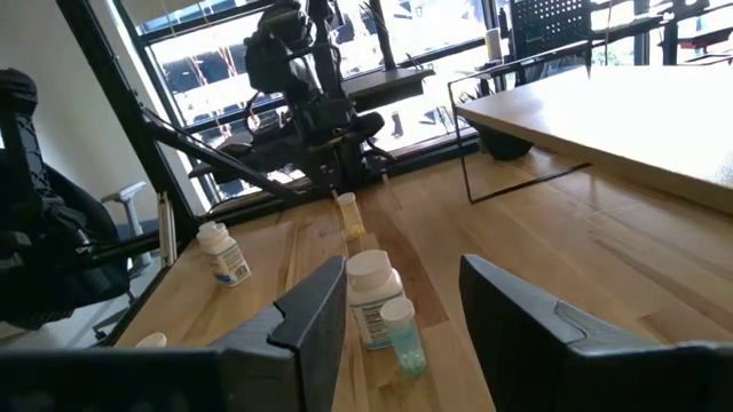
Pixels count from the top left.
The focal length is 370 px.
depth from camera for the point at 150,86 308.3 centimeters
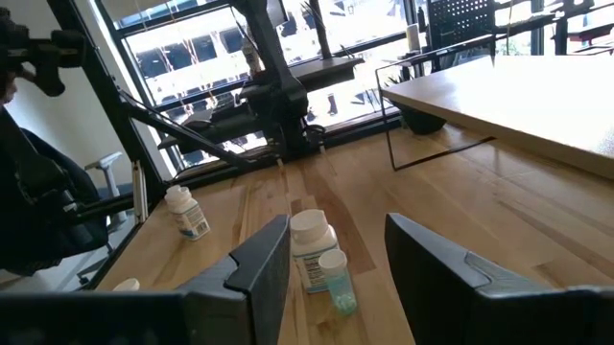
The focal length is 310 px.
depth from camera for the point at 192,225 51.3 centimeters
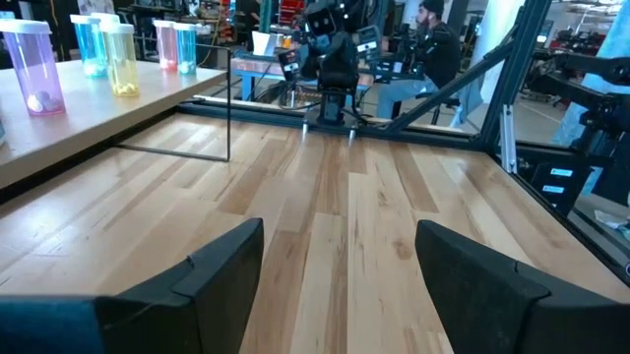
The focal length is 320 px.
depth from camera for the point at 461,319 8.1 centimeters
